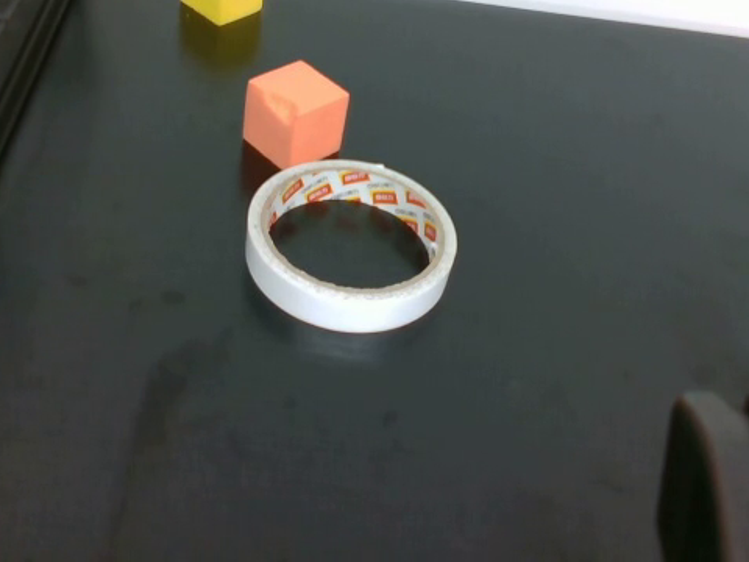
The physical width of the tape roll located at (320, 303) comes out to 9.0 cm.
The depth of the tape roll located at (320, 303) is 38.0 cm.
